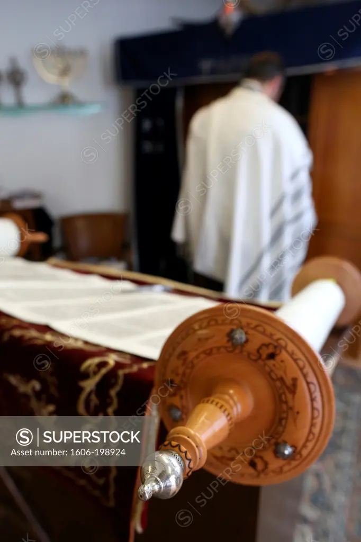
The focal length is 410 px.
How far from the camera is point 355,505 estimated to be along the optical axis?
1.36 m

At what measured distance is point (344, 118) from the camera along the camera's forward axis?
209cm

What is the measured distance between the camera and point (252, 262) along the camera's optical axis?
1.68 metres

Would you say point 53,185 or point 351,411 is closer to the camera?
point 351,411

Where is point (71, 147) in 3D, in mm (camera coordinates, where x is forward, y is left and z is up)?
(2615, 690, 781)

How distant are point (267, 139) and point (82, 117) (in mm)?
1477

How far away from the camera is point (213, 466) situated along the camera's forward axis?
527 millimetres

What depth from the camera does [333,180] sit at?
2189 millimetres

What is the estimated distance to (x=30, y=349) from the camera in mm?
744

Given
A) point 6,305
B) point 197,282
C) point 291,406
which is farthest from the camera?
point 197,282

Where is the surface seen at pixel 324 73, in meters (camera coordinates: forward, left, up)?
(2.10, -0.73, 1.00)

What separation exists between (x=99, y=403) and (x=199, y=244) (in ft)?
3.87

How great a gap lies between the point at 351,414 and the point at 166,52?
2.11 m

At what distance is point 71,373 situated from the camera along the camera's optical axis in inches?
27.5

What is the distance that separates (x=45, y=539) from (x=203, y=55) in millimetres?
2243

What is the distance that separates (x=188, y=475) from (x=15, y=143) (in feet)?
7.89

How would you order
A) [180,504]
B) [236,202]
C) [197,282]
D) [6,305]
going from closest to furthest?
[180,504], [6,305], [236,202], [197,282]

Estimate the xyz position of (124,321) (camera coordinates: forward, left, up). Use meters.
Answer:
(0.82, 0.11, -0.10)

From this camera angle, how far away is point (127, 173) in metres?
2.91

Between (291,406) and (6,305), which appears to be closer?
(291,406)

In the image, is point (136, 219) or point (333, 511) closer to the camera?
point (333, 511)

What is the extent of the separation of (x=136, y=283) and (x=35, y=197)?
4.61 feet

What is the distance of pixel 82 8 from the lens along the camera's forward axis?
244cm
